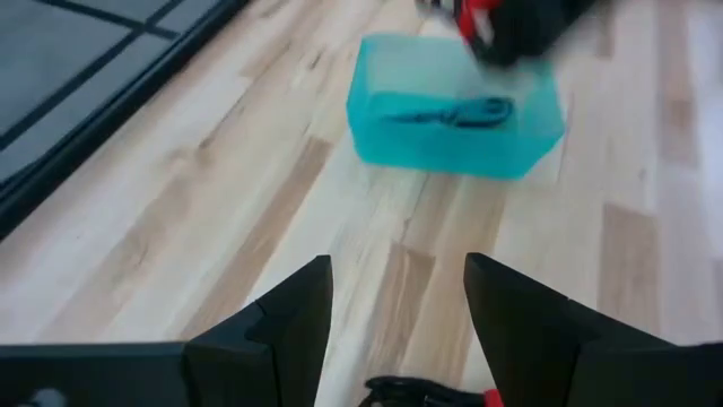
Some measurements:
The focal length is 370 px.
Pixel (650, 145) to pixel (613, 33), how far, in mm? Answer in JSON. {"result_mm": 202}
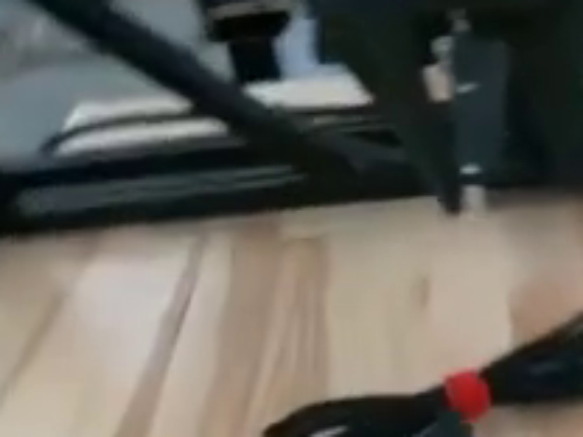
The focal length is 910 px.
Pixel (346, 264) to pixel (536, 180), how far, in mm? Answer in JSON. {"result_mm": 131}
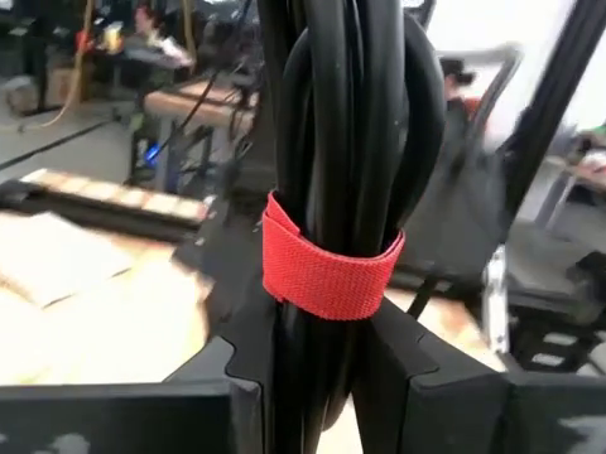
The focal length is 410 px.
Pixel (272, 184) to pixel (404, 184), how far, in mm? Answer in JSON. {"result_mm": 497}
